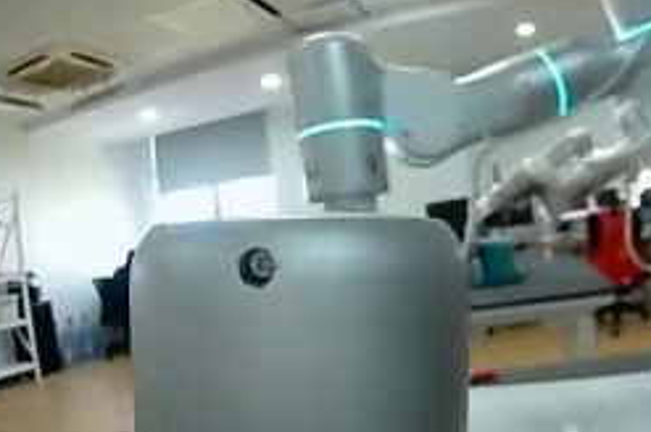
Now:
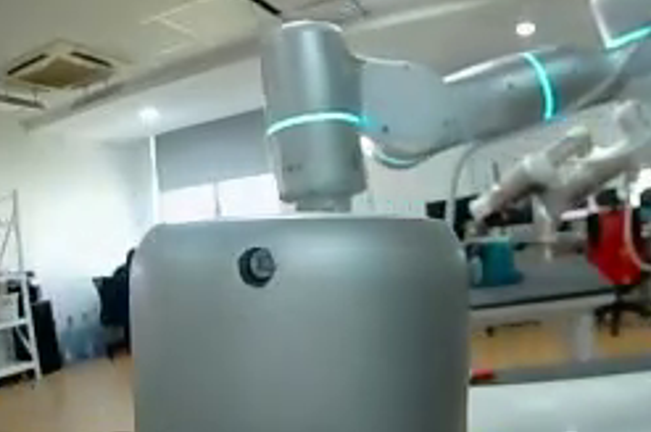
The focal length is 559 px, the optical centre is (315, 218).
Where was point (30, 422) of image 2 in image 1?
[30, 423]
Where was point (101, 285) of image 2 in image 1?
[101, 286]
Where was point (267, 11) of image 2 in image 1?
[267, 12]
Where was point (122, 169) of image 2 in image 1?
[122, 171]
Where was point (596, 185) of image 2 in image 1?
[597, 186]
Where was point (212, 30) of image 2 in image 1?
[211, 31]
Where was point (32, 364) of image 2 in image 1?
[33, 365]
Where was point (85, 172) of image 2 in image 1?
[85, 173]
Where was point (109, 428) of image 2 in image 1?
[109, 428]
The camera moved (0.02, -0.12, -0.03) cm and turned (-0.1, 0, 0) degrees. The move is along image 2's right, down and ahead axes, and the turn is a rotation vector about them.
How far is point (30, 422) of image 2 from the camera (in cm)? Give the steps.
Match in image 1: (30, 423)
Lens distortion: too large to triangulate
Depth by eye: about 317.5 cm
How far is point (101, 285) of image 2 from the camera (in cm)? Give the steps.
Match in image 1: (101, 286)
Lens distortion: too large to triangulate
Depth by eye: about 543.8 cm
